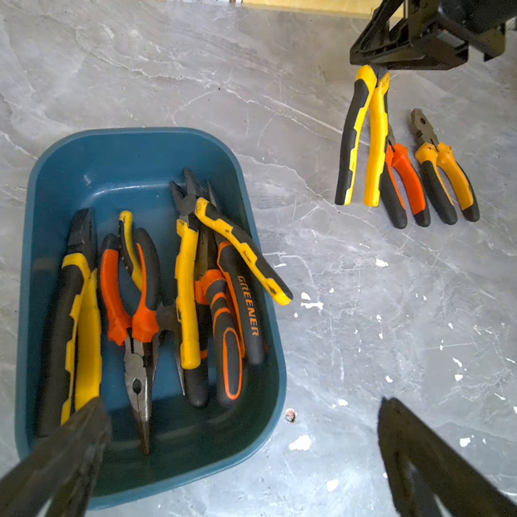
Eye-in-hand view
Prompt: Would the storage box near column 109, row 179 remain out ahead of the end effector after it moves 0.09 m forward?
Response: Yes

Prompt: wrist cam says up or down from the tool axis for the storage box near column 109, row 179?
Response: Up

Prompt: How far to the left or right of where the gripper is pointing is the storage box near column 109, row 179 in m?
Response: Left 0.125 m

